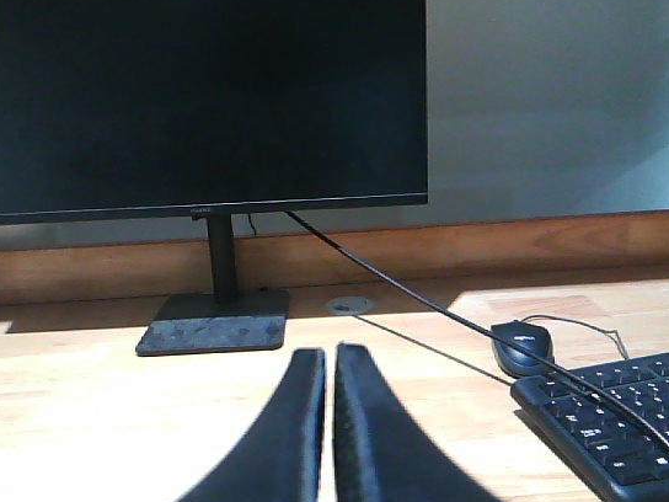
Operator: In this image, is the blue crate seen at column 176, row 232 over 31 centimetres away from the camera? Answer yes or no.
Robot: This image doesn't seem to have a blue crate in it.
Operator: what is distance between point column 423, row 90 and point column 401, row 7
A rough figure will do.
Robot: 9 centimetres.
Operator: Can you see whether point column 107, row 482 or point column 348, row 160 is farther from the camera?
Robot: Point column 348, row 160.
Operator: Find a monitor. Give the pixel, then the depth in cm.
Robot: column 180, row 87, 67 centimetres
